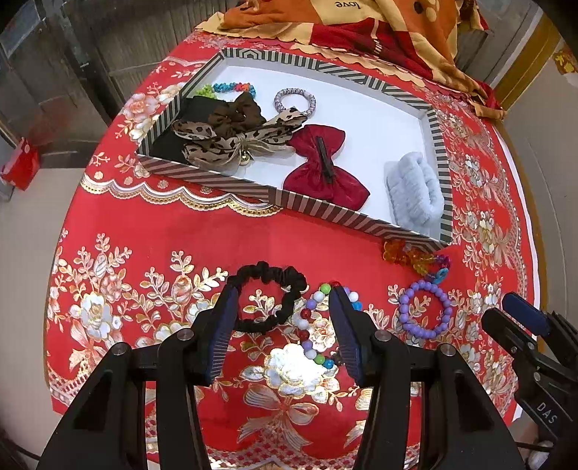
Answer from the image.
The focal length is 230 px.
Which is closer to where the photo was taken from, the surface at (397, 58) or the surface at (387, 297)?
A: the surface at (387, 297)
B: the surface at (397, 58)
A: the surface at (387, 297)
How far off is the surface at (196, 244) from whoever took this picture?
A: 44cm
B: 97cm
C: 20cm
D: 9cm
C: 20cm
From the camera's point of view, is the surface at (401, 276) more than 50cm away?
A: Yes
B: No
B: No
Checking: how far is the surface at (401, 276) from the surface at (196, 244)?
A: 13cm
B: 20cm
B: 20cm
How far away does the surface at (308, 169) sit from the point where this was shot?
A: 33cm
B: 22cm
B: 22cm
